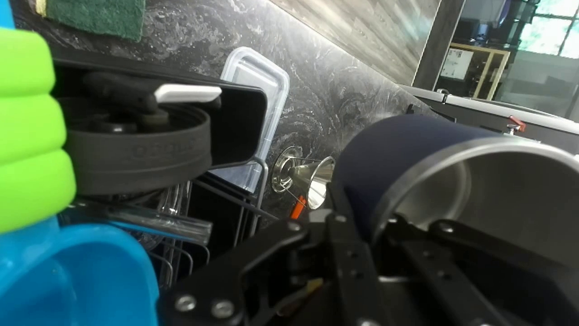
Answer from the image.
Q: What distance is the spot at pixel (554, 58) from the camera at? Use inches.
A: 167 inches.
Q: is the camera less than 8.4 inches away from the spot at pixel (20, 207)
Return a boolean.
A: True
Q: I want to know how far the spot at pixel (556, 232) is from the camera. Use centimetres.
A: 16 centimetres.
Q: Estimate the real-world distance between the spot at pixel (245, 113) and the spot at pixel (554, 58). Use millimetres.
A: 5394 millimetres.
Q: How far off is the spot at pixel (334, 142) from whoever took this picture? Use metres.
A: 0.84 metres.
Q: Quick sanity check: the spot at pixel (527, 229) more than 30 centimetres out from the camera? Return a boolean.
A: False
